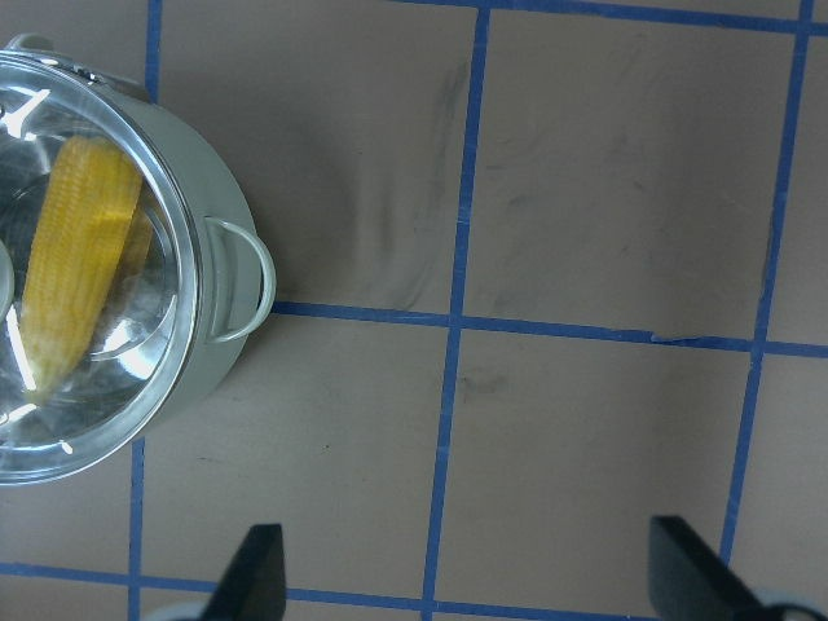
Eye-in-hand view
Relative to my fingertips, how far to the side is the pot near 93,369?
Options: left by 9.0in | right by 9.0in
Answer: left by 9.0in
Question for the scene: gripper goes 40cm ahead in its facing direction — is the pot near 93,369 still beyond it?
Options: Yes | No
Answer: No
